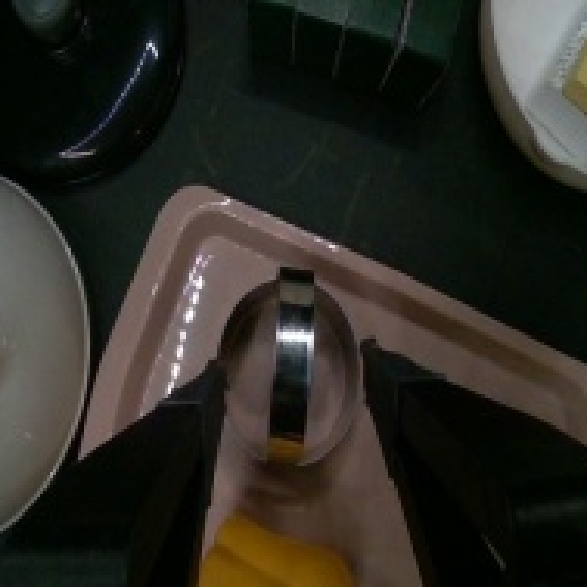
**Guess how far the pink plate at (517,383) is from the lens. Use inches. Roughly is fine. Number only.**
9

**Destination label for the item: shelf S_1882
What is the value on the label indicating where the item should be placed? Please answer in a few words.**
Shelf S_1882

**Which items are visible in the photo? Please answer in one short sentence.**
The photo shows a pink tray, a round cutter with a handle, a yellow object, two pale dishes, a shiny black rounded object, a dark green block and two black gripper fingers.

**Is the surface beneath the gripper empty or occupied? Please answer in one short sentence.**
It is occupied, as objects are resting on it.

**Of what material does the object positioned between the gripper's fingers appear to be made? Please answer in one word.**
Metal

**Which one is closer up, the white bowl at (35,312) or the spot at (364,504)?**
white bowl at (35,312)

